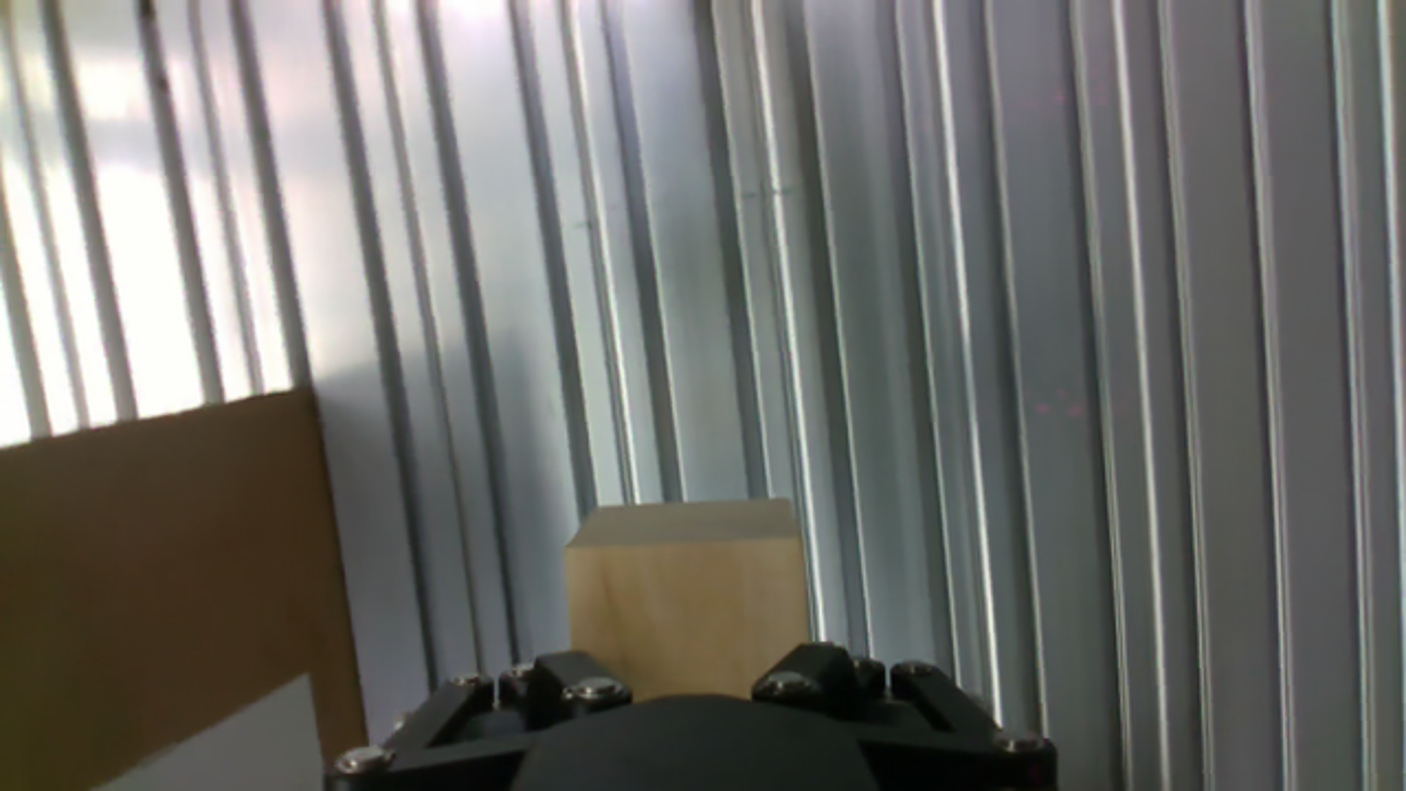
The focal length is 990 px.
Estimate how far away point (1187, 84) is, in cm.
44.4
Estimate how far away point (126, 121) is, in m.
0.435
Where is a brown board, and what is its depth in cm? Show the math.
Position in the image: (157, 594)
Edges: (133, 422), (180, 739)
Apparent span = √((180 - 133)² + (739 - 422)²) = 320 px
Real span ≈ 12.2 cm
Distance from the camera = focal length · real span / apparent span = 990 · 12.2 / 320 = 37.7 cm
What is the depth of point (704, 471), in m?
0.462
